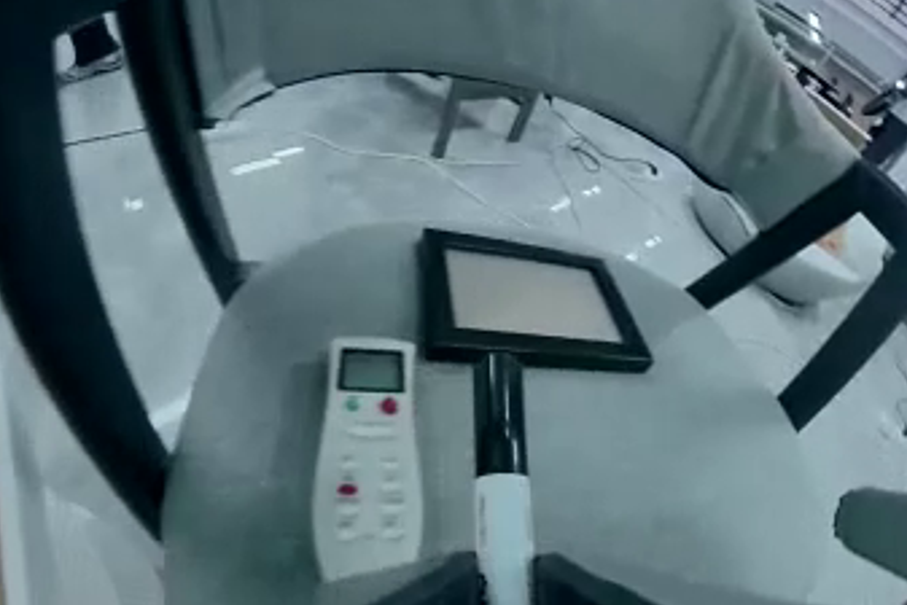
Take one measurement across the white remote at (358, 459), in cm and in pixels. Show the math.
Real size ≈ 4.0 cm
Endpoints: (318, 459), (418, 459)
Apparent size = 418 - 318 = 100 px
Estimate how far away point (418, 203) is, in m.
1.053
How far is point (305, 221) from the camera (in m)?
0.878
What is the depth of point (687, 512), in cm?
21.7
